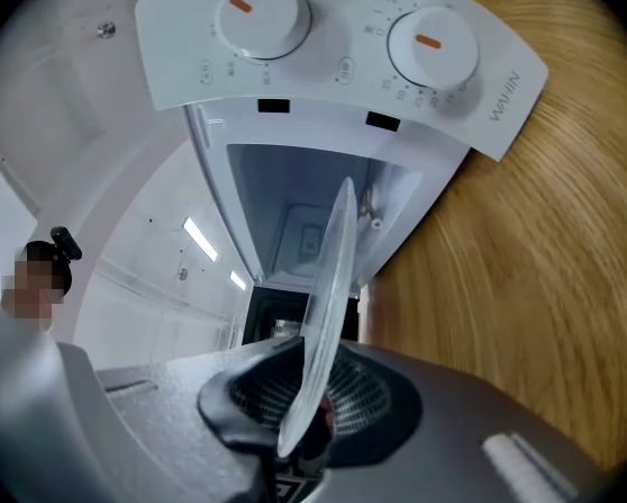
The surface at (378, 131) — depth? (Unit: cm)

Approximately 9.9 cm.

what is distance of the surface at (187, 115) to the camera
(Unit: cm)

Estimated at 9.3 cm.

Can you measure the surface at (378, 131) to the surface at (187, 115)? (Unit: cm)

14.6 cm or so.

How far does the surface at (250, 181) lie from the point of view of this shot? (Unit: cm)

It's 17.9 cm away.

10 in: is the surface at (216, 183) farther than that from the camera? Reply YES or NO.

NO

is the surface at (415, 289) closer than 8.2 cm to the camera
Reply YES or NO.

NO

